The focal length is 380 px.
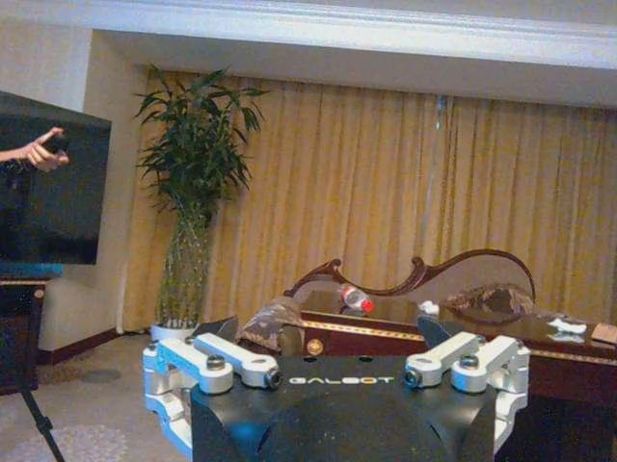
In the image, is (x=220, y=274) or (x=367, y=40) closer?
(x=367, y=40)

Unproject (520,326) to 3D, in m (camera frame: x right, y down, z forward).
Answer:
(0.652, 0.282, 1.166)

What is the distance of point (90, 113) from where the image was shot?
260.0 centimetres

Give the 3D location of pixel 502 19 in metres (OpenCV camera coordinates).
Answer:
(1.189, -1.336, 2.314)

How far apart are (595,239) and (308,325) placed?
10.140ft

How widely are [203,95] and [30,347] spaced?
184.8 centimetres

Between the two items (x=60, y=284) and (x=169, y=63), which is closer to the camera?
(x=60, y=284)

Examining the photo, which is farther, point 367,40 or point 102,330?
point 102,330

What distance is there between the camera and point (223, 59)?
9.205 feet

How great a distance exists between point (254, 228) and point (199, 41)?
56.97 inches

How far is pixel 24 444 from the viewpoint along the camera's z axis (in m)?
1.65

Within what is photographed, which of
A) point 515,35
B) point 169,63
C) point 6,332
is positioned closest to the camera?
point 6,332

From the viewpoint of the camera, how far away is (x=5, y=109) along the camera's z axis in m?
1.99

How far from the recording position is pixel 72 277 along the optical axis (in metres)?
2.62

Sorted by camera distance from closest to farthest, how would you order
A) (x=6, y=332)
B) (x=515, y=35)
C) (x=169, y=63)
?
(x=6, y=332), (x=515, y=35), (x=169, y=63)

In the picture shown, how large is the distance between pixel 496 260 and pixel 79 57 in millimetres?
3125

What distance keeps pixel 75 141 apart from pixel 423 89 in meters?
2.48

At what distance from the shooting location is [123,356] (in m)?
2.77

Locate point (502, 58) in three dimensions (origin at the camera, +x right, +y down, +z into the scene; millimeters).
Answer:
(1209, -1116, 2353)

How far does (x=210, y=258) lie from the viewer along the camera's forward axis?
319.7 cm

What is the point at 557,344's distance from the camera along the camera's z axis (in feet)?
3.30

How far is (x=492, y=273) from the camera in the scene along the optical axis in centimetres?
253.0

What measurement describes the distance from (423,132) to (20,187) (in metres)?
2.81
